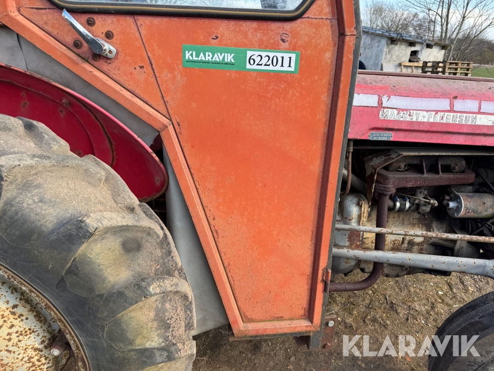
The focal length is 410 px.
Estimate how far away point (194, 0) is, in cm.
108.8
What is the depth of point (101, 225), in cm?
95.9
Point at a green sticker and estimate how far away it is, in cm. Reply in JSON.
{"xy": [240, 59], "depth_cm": 111.0}
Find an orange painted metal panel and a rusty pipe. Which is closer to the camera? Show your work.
Orange painted metal panel: at (254, 151), depth ≈ 118.0 cm
Rusty pipe: at (377, 246), depth ≈ 154.1 cm
Depths: 118.0 < 154.1
Closer: orange painted metal panel
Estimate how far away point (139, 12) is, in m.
1.065
